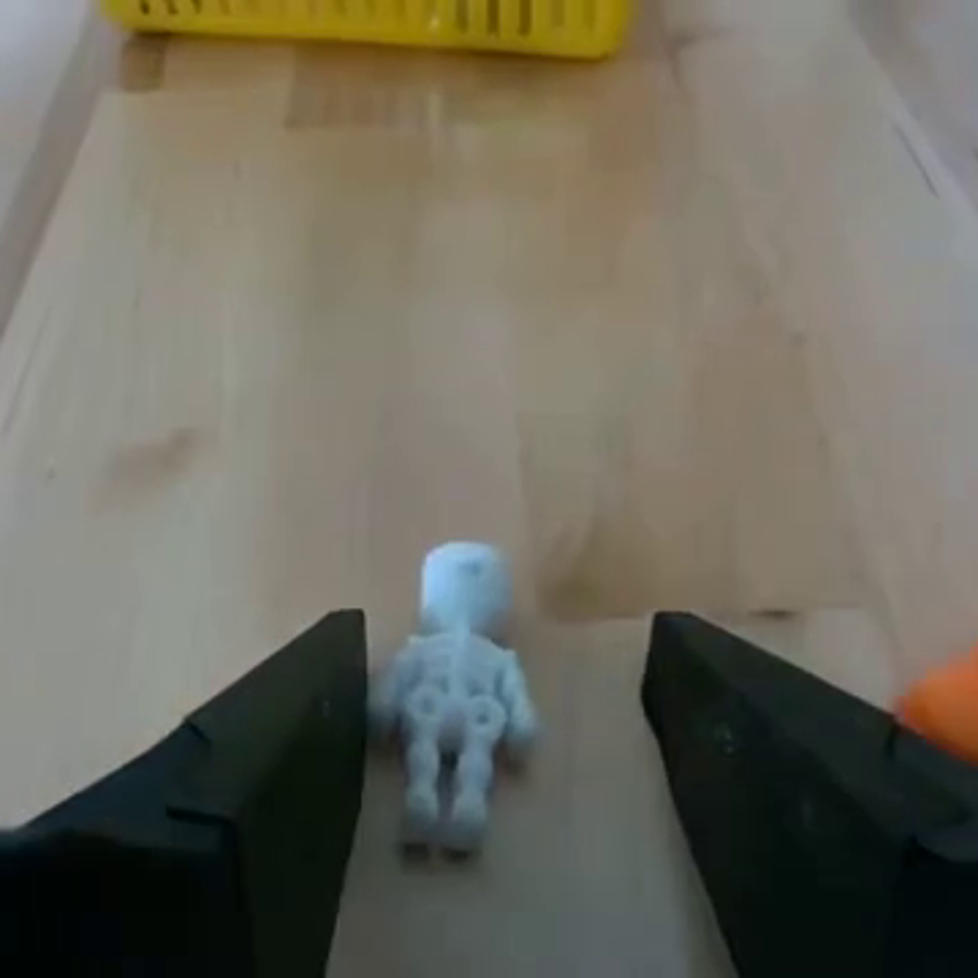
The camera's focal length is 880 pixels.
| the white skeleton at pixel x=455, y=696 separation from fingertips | 11mm |
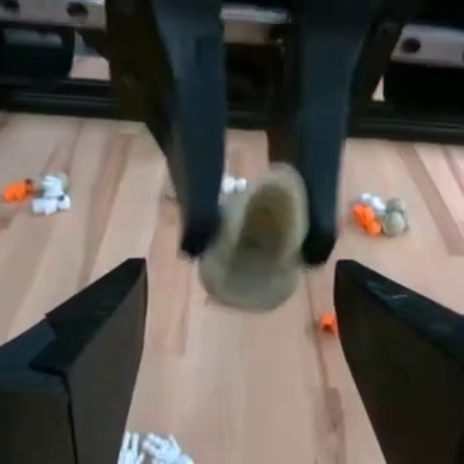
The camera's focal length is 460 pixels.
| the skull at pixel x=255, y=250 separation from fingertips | 27mm |
